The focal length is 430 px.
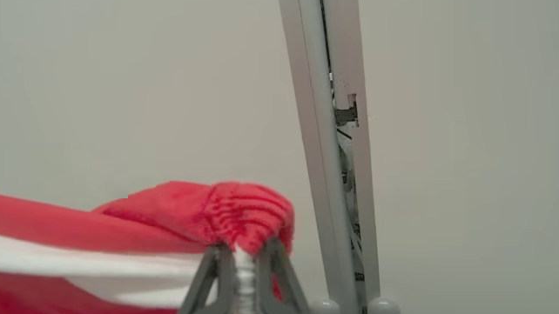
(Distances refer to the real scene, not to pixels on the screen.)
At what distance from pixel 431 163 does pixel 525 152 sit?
81 millimetres

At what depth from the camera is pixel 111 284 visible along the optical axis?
12.9 cm

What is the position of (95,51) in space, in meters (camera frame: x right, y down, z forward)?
(-0.211, -0.121, 0.481)

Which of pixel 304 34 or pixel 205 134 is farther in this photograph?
pixel 205 134

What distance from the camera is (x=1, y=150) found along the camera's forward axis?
57.2 centimetres

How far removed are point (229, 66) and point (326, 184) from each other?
16.8 centimetres

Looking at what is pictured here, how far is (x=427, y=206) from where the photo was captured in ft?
1.524

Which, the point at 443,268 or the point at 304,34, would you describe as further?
the point at 443,268

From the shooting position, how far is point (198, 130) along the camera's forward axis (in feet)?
1.608

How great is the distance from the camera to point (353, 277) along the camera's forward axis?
0.528m

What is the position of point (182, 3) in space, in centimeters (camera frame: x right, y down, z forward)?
(-9.9, -15.7, 43.8)

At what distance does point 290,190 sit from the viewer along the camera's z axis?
49.4cm

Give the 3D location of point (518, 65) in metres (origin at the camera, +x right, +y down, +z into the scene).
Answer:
(0.204, -0.078, 0.393)

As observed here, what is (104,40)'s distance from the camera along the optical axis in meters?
0.473

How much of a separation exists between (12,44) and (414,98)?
0.466 meters

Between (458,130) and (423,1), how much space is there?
12.4 centimetres

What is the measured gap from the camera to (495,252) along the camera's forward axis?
18.26 inches

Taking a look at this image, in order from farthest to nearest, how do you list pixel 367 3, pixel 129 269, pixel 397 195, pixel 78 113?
pixel 78 113, pixel 397 195, pixel 367 3, pixel 129 269

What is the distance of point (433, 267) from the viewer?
491 millimetres

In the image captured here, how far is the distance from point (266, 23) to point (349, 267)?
296 millimetres

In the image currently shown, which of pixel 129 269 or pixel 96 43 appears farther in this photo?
pixel 96 43

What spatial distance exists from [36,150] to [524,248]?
0.594m

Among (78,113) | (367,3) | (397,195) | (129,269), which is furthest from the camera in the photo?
(78,113)
